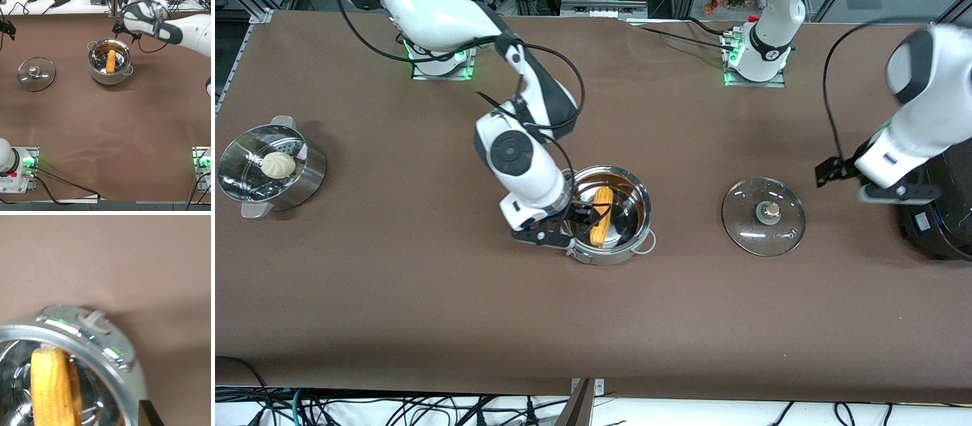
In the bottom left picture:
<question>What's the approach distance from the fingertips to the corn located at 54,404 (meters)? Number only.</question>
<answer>0.105</answer>
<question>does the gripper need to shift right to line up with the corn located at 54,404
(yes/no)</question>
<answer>No.</answer>
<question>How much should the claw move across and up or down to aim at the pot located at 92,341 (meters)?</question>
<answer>right by 0.016, up by 0.032</answer>
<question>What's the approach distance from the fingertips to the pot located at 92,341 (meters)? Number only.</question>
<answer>0.068</answer>
